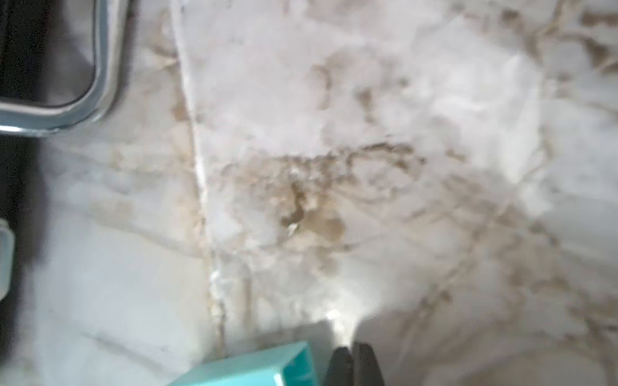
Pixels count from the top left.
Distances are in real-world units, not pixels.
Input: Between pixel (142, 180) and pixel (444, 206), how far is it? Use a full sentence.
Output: Measured in 3D, the distance from pixel (444, 206) to pixel (142, 180) is 9.8 centimetres.
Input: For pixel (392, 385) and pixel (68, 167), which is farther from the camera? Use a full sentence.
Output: In terms of distance to the camera, between pixel (392, 385) and pixel (68, 167) the larger belongs to pixel (68, 167).
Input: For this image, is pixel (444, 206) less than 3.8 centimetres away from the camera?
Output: No.
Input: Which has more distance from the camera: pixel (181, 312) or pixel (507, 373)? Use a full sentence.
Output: Comparing pixel (507, 373) with pixel (181, 312), the object at greater depth is pixel (181, 312).
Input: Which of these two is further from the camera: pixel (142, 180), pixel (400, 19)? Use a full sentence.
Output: Comparing pixel (142, 180) with pixel (400, 19), the object at greater depth is pixel (142, 180).
